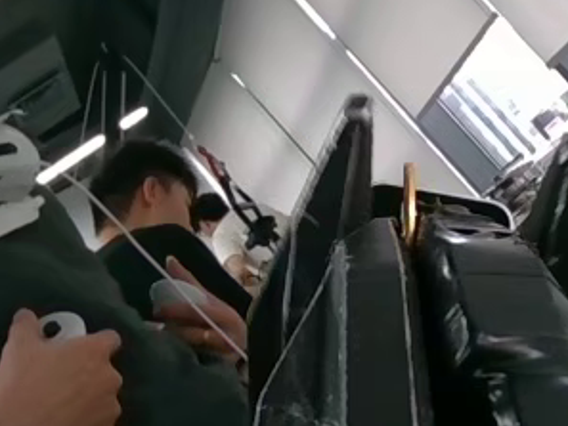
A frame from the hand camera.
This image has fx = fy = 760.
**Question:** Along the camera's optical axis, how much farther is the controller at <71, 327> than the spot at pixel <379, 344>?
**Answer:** 58.6 centimeters

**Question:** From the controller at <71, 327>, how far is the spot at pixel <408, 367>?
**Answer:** 62.4 centimeters

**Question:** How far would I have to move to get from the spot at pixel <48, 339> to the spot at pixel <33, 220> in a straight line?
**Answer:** 15.0 centimeters

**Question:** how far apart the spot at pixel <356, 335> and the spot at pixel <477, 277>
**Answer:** 1.4 centimeters

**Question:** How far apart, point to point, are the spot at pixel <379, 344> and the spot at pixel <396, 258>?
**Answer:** 1.6 centimeters

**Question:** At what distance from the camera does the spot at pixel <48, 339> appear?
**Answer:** 62.6 centimeters

